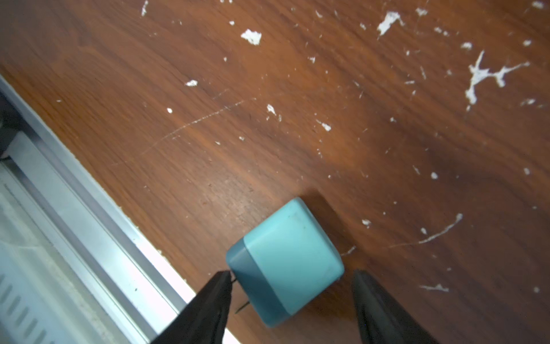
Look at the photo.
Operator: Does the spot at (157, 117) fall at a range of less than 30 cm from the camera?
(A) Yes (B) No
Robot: (A) Yes
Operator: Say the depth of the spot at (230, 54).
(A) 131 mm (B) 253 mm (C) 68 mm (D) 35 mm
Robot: (A) 131 mm
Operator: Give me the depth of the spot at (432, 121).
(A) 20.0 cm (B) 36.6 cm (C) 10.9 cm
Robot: (C) 10.9 cm
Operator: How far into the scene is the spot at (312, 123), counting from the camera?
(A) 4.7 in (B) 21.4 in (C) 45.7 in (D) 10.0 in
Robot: (A) 4.7 in
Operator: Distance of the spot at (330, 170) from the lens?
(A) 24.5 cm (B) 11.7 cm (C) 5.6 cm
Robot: (B) 11.7 cm
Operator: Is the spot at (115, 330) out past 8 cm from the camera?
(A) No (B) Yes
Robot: (B) Yes
